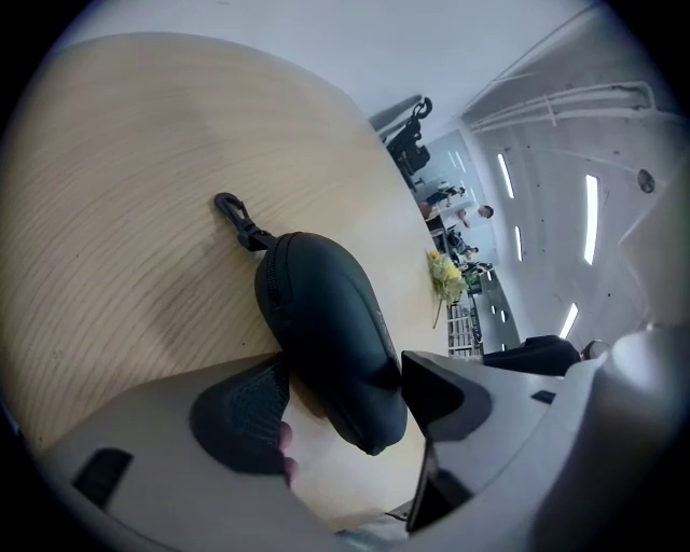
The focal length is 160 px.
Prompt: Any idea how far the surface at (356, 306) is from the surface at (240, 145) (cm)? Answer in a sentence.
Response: It comes to 16.6 centimeters.

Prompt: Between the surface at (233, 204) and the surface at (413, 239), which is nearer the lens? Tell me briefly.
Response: the surface at (233, 204)

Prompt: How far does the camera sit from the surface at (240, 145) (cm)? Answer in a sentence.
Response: It's 10.6 centimeters away.

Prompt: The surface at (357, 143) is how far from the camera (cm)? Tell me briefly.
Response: About 33.8 centimeters from the camera.

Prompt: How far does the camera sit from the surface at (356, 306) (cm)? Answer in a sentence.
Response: That's 8.7 centimeters.

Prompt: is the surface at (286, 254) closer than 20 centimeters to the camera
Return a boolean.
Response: true

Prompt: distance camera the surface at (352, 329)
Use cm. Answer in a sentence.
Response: I'd estimate 8.3 centimeters.

